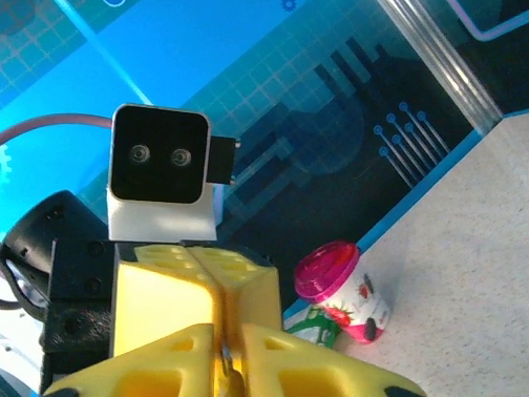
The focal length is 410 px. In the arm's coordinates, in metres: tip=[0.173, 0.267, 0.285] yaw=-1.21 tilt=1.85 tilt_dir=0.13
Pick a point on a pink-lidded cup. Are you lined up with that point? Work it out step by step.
Pink-lidded cup: pixel (341, 291)
Where the gripper would land if it went straight down: (228, 344)
Gap right in the image ≈ 0.027 m
Gap up in the image ≈ 0.384 m
Image right, in the arm's axes = (cos(yaw), sin(yaw)) = (cos(-1.21), sin(-1.21)) = (0.353, -0.936)
Image up, in the arm's axes = (-sin(yaw), cos(yaw)) = (0.936, 0.353)
Move = gap right × image right + gap up × image up = 0.027 × (0.353, -0.936) + 0.384 × (0.936, 0.353) = (0.369, 0.110) m
Goal = tip + move = (0.173, 0.267) + (0.369, 0.110) = (0.542, 0.377) m
Distance to move = √(0.369² + 0.110²) = 0.385 m
Lined up (within 0.02 m)? 0.385 ≥ 0.02, so no
